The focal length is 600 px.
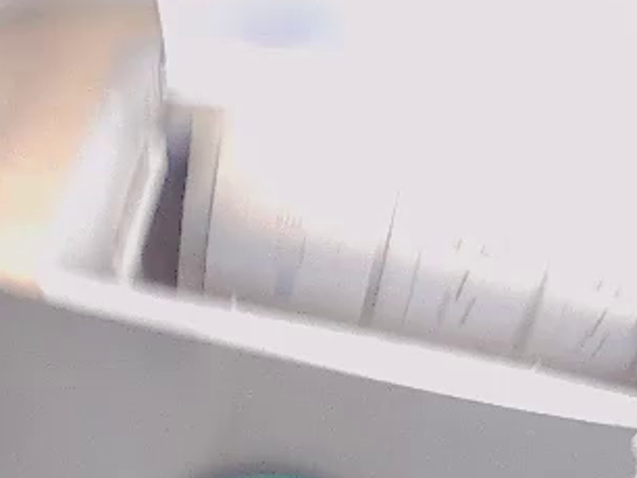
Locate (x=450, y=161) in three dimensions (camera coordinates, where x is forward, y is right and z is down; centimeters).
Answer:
(23.2, 5.4, -3.3)

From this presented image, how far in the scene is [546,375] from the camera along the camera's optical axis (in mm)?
191

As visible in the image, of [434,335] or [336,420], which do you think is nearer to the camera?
[336,420]

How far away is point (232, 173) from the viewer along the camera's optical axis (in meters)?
0.23

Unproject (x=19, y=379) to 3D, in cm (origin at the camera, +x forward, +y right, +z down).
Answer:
(17.9, -10.4, 4.6)

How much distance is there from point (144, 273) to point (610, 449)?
186 mm

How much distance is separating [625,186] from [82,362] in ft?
0.76

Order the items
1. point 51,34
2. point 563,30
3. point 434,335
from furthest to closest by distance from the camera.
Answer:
point 51,34 → point 434,335 → point 563,30

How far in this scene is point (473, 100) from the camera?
21.3cm

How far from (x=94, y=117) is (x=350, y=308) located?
12.5 cm

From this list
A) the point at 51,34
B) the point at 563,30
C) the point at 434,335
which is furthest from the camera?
the point at 51,34

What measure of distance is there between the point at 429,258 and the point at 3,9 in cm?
23.5

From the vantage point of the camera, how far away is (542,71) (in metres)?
0.19

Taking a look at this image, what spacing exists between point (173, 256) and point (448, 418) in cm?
11.2

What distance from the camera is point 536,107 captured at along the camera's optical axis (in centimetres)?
20.5

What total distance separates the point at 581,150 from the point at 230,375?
0.17 meters

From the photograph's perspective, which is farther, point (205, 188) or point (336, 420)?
point (205, 188)

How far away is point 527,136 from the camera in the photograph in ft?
0.72

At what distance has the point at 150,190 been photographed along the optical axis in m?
0.22

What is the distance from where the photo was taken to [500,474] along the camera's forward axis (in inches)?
6.91

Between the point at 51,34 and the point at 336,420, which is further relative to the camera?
the point at 51,34

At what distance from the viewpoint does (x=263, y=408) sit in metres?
0.18

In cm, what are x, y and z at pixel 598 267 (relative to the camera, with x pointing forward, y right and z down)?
(21.9, 11.9, 0.7)
